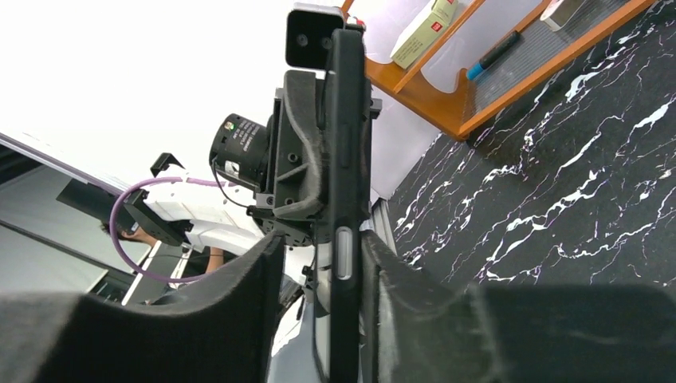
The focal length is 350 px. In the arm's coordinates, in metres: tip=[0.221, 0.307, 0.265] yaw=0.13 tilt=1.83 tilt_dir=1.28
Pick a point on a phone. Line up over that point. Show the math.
Phone: at (336, 267)
Going straight down, the gripper lands at: (327, 239)
Gap right in the image: about 0.004 m
Gap up in the image: about -0.025 m
Image right, in the arm's axes = (cos(yaw), sin(yaw)) = (cos(0.13), sin(0.13)) = (0.992, 0.130)
Image up, in the arm's axes = (-sin(yaw), cos(yaw)) = (-0.130, 0.992)
Move = gap right * image right + gap up * image up = 0.004 * (0.992, 0.130) + (-0.025) * (-0.130, 0.992) = (0.007, -0.024) m
Target = tip + move = (0.221, 0.307) + (0.007, -0.024) = (0.228, 0.283) m
Distance to move = sqrt(0.007^2 + (-0.024)^2) = 0.025 m
Lined up already (within 0.02 m)? 0.025 >= 0.02, so no
